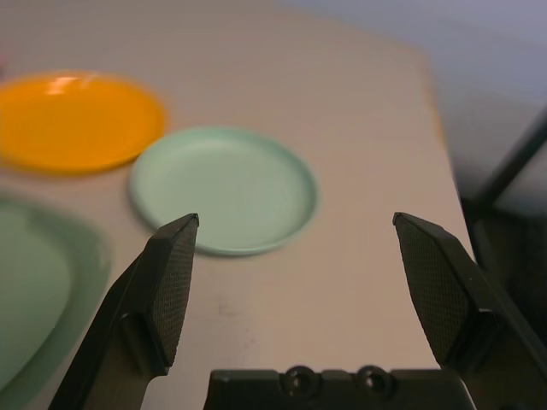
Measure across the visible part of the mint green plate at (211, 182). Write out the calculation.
Real size ≈ 17.9 cm
Endpoints: (146, 150), (302, 228)
Size in pixels = √((302 - 146)² + (228 - 150)²) = 174 px
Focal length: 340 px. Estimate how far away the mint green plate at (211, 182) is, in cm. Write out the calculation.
Depth = focal length × real size / size in pixels = 340 × 17.9 / 174 = 35.0 cm
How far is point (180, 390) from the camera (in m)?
0.226
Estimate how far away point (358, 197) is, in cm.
39.6
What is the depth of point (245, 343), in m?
0.256
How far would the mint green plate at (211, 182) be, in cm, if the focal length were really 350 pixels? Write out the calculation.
Depth = focal length × real size / size in pixels = 350 × 17.9 / 174 = 36.0 cm
